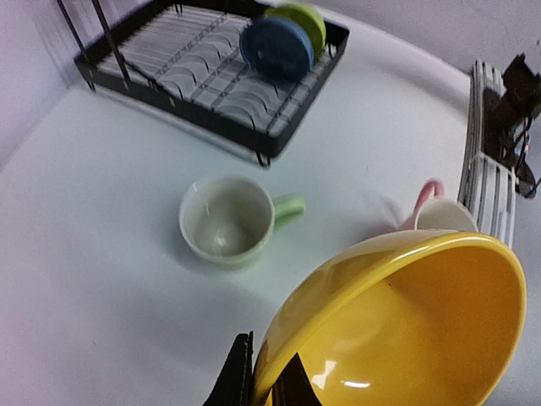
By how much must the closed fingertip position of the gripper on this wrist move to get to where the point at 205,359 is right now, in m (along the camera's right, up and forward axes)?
(-0.062, -0.125, 0.188)

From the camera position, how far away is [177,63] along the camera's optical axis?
44.8cm

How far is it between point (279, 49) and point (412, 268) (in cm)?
37.3

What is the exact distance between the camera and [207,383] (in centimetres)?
26.9

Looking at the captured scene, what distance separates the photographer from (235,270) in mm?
324

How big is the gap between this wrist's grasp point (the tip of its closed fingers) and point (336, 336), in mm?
37

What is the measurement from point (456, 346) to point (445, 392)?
0.022 m

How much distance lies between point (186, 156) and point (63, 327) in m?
0.288

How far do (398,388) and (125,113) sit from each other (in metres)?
0.485

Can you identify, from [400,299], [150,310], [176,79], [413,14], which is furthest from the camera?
[413,14]

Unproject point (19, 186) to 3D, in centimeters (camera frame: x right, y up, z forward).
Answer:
(-41.1, 1.9, 36.8)

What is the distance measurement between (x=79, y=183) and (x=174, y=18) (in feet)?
1.321

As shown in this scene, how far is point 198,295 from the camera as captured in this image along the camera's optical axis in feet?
1.023

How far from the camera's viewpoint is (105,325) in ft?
0.954

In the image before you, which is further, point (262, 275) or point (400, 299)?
point (262, 275)

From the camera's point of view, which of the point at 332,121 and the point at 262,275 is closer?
the point at 262,275

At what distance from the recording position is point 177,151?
0.392 metres

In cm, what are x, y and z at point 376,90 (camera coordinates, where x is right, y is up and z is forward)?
(19.7, 18.6, 45.1)

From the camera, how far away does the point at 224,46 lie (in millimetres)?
464

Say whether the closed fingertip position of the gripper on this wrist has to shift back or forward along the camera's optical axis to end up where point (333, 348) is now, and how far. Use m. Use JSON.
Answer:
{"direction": "forward", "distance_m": 0.019}

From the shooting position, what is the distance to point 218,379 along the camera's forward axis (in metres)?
0.065

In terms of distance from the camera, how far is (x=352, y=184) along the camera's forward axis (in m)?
0.373

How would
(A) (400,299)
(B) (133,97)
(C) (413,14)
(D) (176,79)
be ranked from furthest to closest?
(C) (413,14) > (D) (176,79) > (B) (133,97) > (A) (400,299)

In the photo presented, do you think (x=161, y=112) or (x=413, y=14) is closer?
(x=161, y=112)

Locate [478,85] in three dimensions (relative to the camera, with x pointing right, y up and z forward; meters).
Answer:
(0.463, 0.242, 0.472)

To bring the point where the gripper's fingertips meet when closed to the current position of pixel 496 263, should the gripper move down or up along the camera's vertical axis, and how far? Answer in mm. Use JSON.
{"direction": "up", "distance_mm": 29}

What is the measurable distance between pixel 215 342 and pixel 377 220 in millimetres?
246
